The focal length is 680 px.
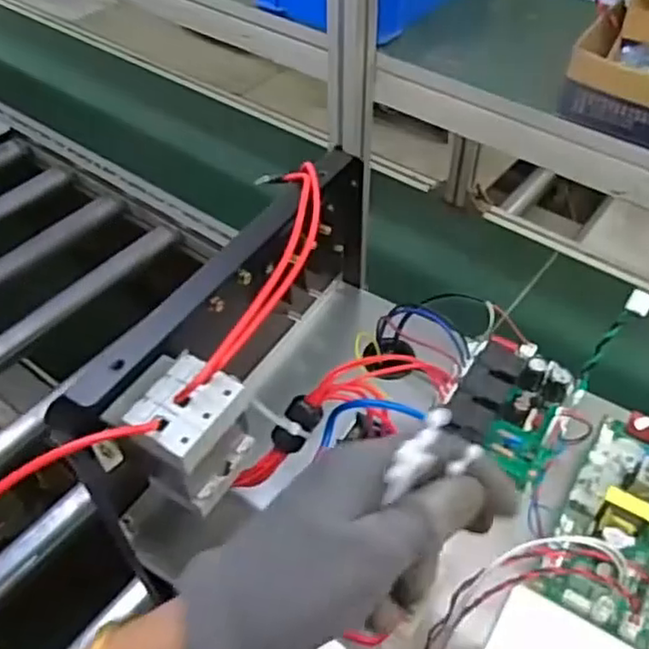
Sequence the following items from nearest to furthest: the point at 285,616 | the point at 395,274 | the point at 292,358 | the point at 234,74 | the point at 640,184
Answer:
1. the point at 285,616
2. the point at 292,358
3. the point at 640,184
4. the point at 395,274
5. the point at 234,74

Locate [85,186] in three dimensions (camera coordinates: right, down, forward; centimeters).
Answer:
(-47.7, -27.6, 136.8)

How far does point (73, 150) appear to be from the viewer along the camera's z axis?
1.383 m

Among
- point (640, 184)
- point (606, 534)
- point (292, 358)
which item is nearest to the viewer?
point (606, 534)

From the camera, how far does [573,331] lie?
1.113 m

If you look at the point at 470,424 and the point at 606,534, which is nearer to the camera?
the point at 606,534

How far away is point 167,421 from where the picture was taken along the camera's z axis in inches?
14.47

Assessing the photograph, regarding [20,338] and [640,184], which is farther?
[20,338]

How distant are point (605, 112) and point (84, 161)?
104.1 centimetres

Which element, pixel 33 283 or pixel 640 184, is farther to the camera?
pixel 33 283

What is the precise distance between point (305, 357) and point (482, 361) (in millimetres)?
158

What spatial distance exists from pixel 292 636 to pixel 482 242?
39.40 inches

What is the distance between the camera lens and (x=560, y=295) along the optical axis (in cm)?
111.3

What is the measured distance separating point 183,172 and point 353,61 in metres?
0.696

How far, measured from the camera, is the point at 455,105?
29.51 inches

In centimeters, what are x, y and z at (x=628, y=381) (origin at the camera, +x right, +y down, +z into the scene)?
(40.8, 7.6, 90.0)

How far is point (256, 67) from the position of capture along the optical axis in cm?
139.2

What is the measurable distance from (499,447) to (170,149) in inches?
43.11

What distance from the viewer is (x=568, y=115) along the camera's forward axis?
651mm

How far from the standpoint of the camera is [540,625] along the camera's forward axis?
0.312 meters

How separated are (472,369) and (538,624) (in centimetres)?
21.2

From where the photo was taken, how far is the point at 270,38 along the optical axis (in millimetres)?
899

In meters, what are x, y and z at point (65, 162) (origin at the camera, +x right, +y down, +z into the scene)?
(-0.515, -0.323, 1.361)
